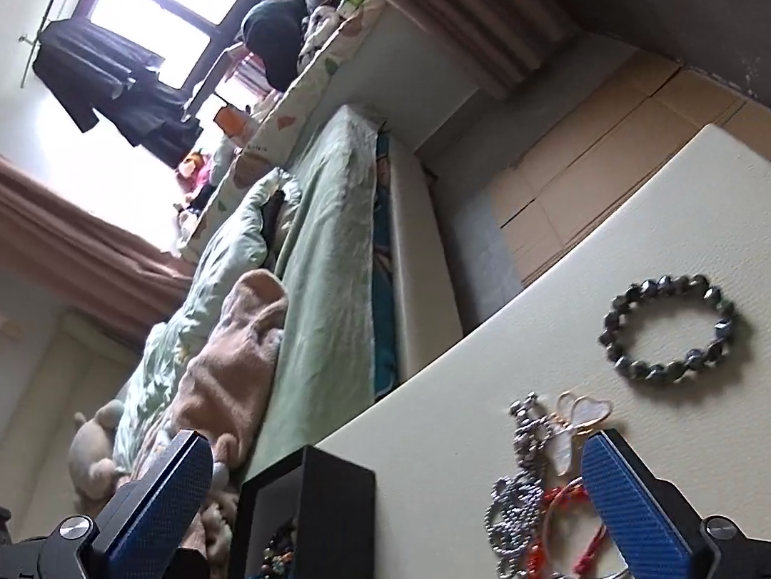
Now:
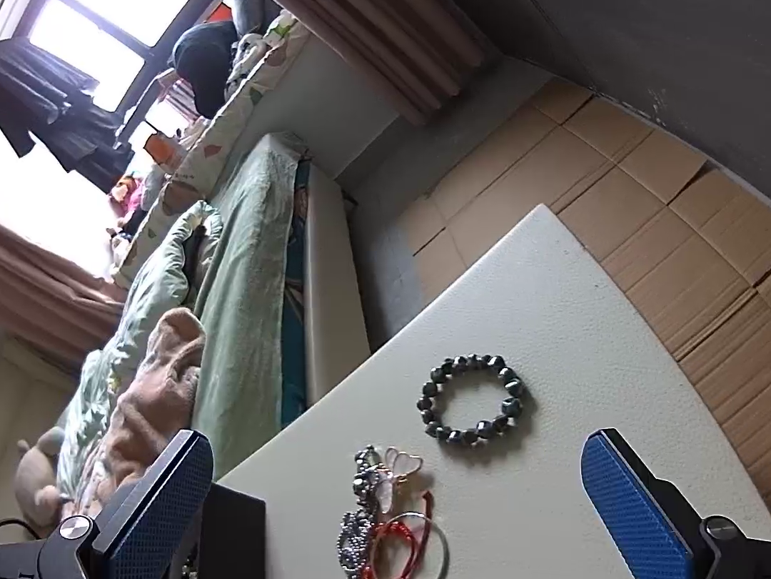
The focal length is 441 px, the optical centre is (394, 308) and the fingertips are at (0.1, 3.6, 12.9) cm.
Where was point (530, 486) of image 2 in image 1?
[758, 424]
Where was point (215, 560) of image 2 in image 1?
[313, 541]
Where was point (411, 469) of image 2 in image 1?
[597, 418]
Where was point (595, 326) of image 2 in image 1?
out of view
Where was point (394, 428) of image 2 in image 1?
[557, 376]
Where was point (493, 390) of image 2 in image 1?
[695, 316]
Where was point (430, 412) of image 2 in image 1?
[617, 347]
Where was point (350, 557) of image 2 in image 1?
[507, 535]
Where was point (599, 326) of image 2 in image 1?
out of view
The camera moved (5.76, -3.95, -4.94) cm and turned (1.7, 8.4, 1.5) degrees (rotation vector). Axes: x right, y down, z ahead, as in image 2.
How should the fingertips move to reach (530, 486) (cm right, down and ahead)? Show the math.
In image 1: (758, 424)
Lens distortion: too large to triangulate
Estimated depth ≈ 18.9 cm
Right of the camera ≈ 6.4 cm
Down from the camera ≈ 8.4 cm
Offset = (right, down, depth) - fingertips = (6.4, 8.4, 18.9) - (0.1, 3.6, 12.9) = (6.3, 4.8, 6.0) cm
Would the fingertips close on that exact spot? no
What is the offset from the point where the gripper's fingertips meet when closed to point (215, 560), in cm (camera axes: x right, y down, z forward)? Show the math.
In image 1: (313, 541)
Lens distortion: too large to triangulate
Estimated depth ≈ 27.3 cm
Right of the camera ≈ -13.5 cm
Down from the camera ≈ 19.0 cm
Offset = (right, down, depth) - fingertips = (-13.5, 19.0, 27.3) - (0.1, 3.6, 12.9) = (-13.6, 15.4, 14.4) cm
Would the fingertips close on that exact spot? no
